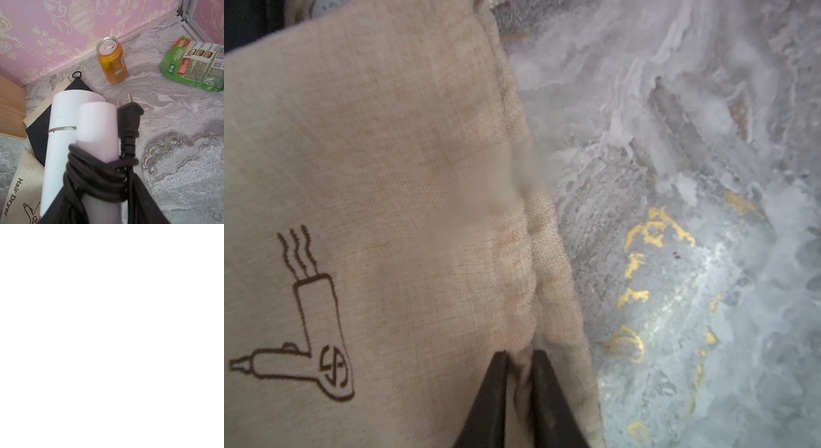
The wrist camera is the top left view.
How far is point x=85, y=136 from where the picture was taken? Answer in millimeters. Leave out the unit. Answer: 85
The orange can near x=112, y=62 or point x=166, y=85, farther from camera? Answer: point x=166, y=85
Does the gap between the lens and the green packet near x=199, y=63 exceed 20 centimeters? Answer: Yes
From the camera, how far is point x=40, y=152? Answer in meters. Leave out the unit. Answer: 0.348
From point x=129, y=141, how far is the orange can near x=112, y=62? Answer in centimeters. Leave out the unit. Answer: 24.1
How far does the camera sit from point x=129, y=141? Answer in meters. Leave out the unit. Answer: 0.096
